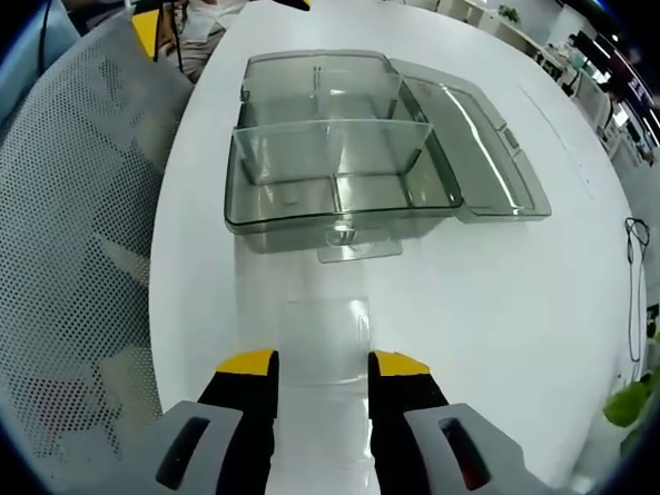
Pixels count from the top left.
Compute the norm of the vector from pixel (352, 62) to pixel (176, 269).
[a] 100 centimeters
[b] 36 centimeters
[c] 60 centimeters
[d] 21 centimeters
[d] 21 centimeters
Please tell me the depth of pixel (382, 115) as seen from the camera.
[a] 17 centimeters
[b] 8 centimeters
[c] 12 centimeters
[a] 17 centimeters
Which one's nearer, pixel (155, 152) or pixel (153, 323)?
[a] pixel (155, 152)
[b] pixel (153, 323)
[b] pixel (153, 323)
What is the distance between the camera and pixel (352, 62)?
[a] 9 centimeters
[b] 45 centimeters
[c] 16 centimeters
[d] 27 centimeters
[c] 16 centimeters
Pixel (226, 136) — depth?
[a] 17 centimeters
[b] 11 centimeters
[a] 17 centimeters
